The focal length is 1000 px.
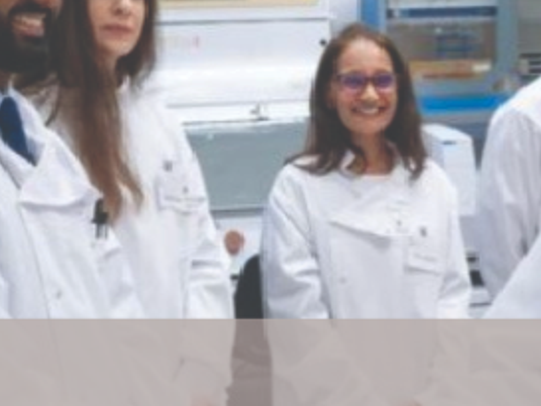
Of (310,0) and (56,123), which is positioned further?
(310,0)

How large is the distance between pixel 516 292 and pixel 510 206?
1.04 meters

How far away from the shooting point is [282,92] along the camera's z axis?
2431mm

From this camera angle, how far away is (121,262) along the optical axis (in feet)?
4.50

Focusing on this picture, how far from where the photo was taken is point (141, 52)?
1.58 m

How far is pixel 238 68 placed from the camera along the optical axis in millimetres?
2423

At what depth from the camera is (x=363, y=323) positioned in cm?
189

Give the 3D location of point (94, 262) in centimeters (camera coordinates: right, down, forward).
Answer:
(-21, 7, 124)

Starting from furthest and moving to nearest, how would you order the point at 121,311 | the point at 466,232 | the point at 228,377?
1. the point at 466,232
2. the point at 228,377
3. the point at 121,311

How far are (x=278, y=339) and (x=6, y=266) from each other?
0.88m

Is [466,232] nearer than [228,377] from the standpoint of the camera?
No

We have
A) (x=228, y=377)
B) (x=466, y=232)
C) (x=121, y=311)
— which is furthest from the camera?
(x=466, y=232)

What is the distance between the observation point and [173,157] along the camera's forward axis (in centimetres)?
160

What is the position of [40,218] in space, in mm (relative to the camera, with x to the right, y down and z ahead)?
(-262, 17, 1162)

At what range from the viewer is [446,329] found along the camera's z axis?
5.28 ft

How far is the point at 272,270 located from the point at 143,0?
1.83 feet

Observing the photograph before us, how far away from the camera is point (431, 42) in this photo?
9.88ft

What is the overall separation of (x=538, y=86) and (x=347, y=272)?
59 cm

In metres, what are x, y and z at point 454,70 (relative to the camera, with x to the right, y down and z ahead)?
(0.55, -0.40, 2.95)

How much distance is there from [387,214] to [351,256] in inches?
3.9

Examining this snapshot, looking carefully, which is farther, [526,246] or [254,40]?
[254,40]

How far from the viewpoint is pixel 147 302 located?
1511 mm

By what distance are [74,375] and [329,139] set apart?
0.87m
